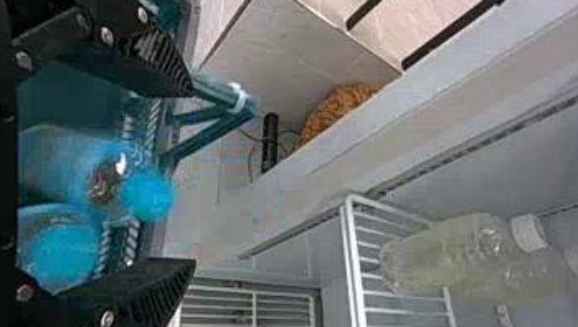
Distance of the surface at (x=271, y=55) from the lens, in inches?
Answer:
Around 46 inches.
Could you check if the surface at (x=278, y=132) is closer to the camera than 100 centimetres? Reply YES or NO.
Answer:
NO.
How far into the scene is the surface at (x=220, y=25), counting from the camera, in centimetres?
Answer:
Around 113 centimetres.
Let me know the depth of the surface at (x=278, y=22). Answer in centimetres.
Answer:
Around 107 centimetres.
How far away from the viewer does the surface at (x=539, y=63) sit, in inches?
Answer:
Around 9 inches.
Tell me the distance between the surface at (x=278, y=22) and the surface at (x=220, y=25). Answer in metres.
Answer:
Around 0.19 metres.
